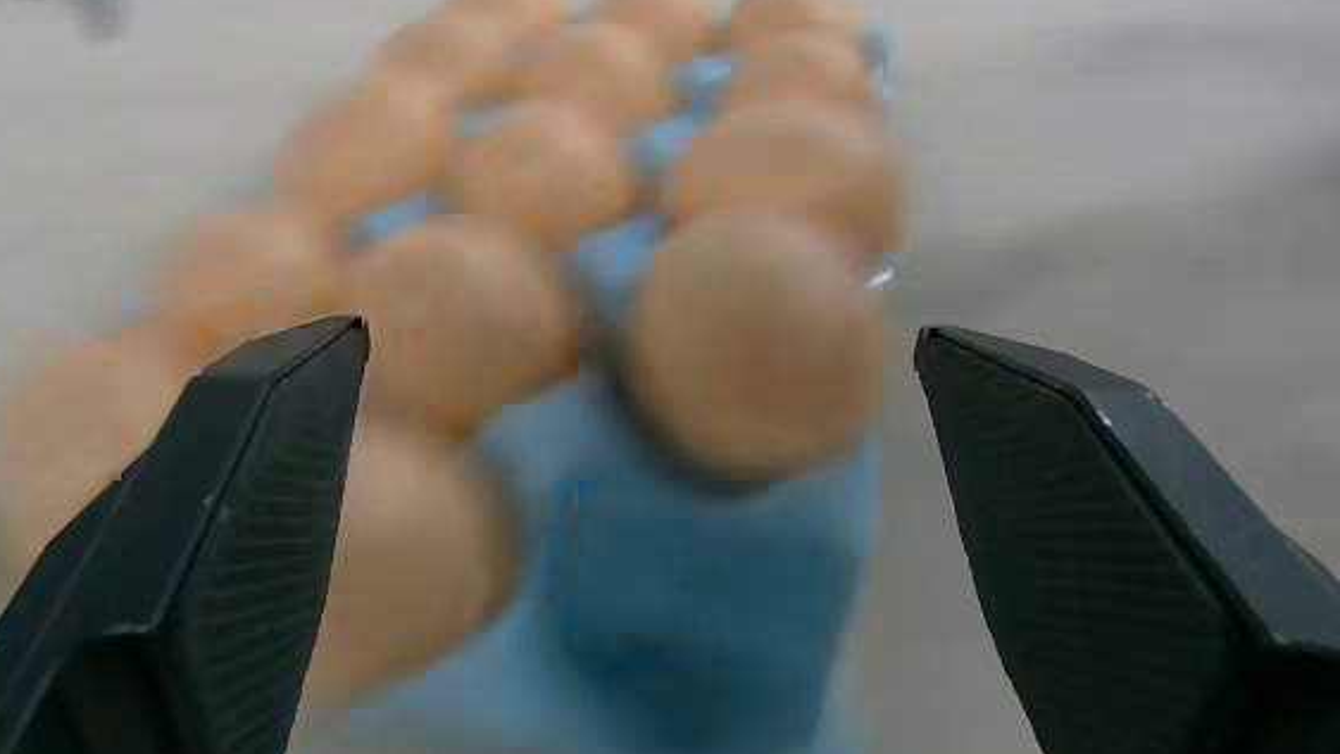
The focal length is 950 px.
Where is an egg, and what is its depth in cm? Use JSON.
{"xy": [750, 343], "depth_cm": 13.4}
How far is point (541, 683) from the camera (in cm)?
11.9
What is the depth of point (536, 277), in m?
0.16
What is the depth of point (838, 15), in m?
0.27
